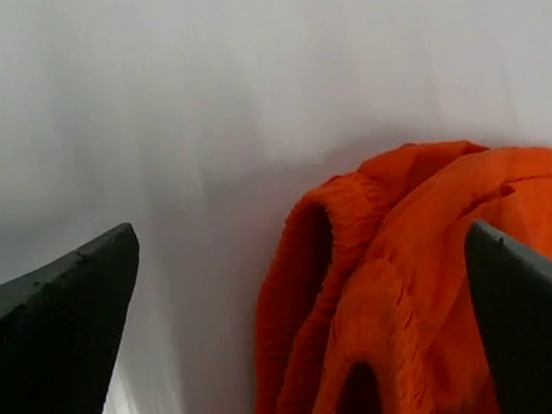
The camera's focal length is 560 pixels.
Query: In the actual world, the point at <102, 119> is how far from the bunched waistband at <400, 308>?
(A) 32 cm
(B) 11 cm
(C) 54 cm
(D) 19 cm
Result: (B)
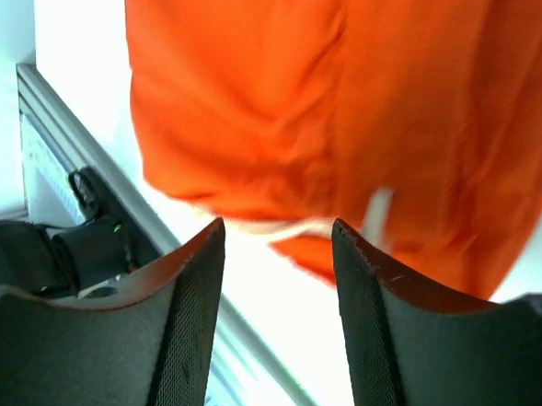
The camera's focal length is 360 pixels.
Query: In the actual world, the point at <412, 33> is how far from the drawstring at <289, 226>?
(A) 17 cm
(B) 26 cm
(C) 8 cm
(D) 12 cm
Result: (D)
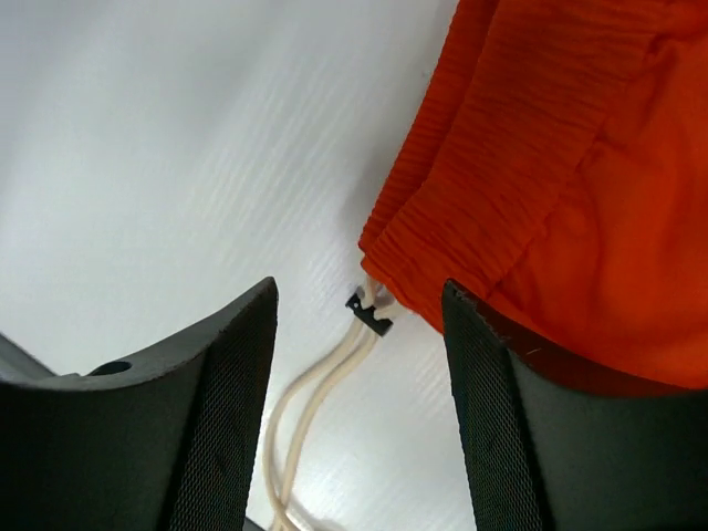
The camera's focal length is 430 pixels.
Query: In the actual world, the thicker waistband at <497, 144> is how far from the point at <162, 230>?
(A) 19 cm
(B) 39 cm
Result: (A)
